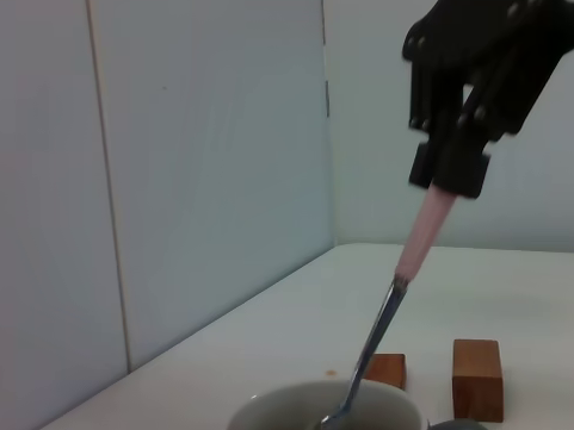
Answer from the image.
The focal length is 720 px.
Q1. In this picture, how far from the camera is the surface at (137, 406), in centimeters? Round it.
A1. Approximately 53 cm.

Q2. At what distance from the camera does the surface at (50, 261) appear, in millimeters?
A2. Somewhere near 518 mm.

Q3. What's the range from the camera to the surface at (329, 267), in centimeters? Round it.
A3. It's 86 cm away.

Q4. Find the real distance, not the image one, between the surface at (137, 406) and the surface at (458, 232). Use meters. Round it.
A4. 0.50 m or so.

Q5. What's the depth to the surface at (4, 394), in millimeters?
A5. Close to 485 mm.

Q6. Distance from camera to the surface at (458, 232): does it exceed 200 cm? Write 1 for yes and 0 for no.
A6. 0

